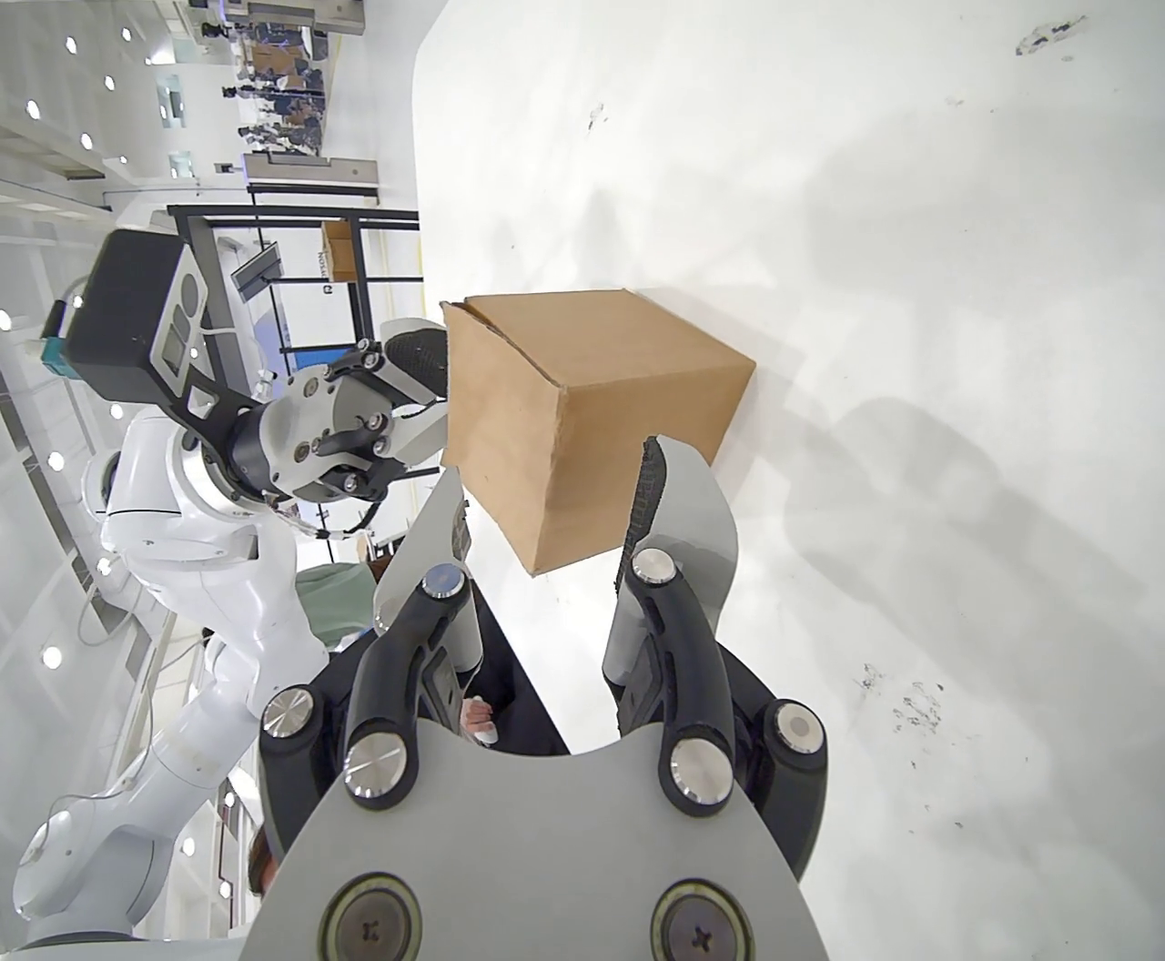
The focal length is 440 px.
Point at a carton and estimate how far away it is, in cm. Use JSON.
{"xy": [582, 399], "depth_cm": 12.5}
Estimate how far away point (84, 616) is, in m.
3.649
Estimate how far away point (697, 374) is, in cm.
14.0
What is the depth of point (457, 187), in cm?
38.3
